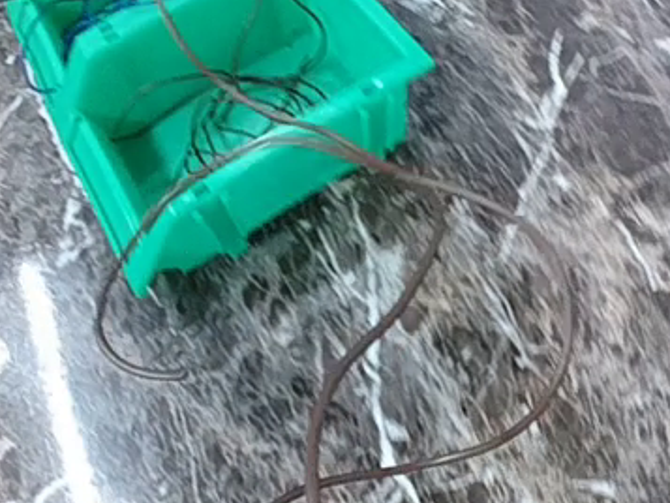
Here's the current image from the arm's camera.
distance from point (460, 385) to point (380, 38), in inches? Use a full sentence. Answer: The direct distance between point (460, 385) and point (380, 38) works out to 7.0 inches.
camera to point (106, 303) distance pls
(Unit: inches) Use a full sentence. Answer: From the viewpoint of this photo, point (106, 303) is 13.6 inches away.
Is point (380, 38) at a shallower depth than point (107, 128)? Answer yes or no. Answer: yes
